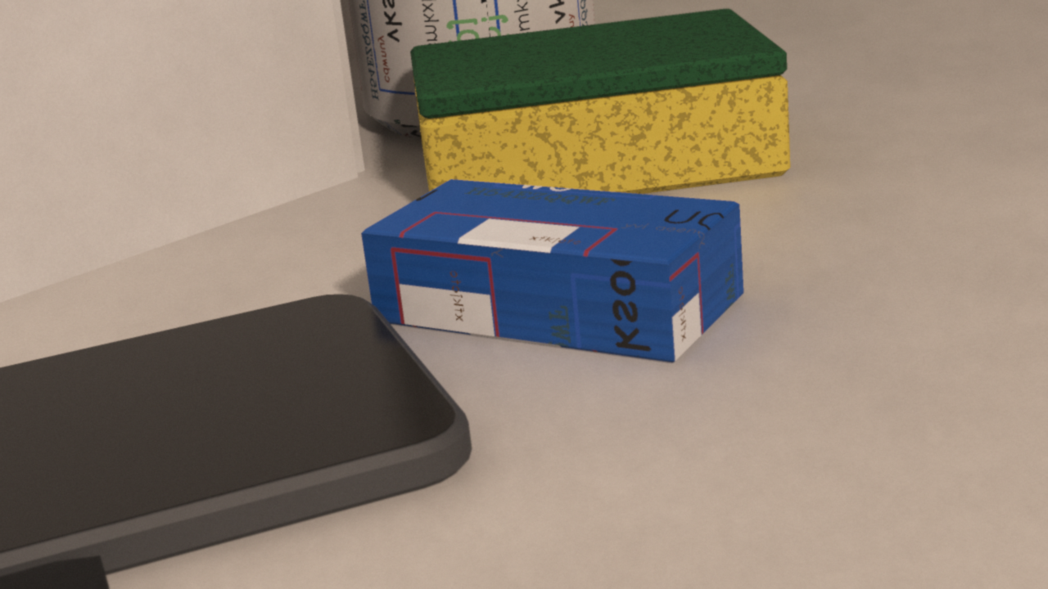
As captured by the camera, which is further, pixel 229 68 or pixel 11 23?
pixel 229 68

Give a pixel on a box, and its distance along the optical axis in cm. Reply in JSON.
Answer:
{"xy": [558, 266], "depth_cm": 27.6}

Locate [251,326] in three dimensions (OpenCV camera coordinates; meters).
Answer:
(-0.053, 0.006, 0.288)

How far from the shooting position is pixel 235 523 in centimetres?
22.6

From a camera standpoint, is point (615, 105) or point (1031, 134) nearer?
point (615, 105)

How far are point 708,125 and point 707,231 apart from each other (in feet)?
0.28

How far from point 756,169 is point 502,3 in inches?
3.62

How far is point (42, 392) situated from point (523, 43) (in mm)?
173

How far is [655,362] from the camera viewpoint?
274 millimetres

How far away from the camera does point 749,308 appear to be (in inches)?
11.52

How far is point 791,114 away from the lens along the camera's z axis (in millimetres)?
419

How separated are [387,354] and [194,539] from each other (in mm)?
57

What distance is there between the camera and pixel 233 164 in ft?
1.23

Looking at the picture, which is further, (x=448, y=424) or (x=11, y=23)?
(x=11, y=23)

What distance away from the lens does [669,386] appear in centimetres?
26.4

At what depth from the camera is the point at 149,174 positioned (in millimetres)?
359

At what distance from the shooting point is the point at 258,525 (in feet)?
0.75

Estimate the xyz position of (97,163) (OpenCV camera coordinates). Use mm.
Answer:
(-101, -31, 349)
